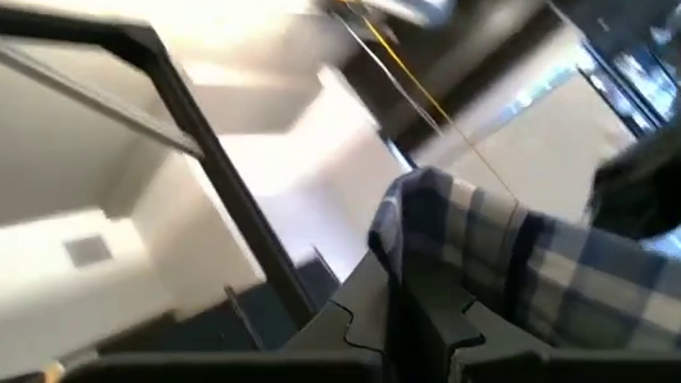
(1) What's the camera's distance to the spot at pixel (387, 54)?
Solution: ~344 centimeters
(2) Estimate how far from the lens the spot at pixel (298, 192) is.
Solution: ~365 centimeters
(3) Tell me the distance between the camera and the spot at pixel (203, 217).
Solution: ~308 centimeters
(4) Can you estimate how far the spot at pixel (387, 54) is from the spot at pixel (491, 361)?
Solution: ~361 centimeters
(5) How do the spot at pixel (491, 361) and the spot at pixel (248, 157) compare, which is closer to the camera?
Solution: the spot at pixel (491, 361)
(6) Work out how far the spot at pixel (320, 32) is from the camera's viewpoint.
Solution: ~308 centimeters
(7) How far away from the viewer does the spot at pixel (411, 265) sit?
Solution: ~9 centimeters
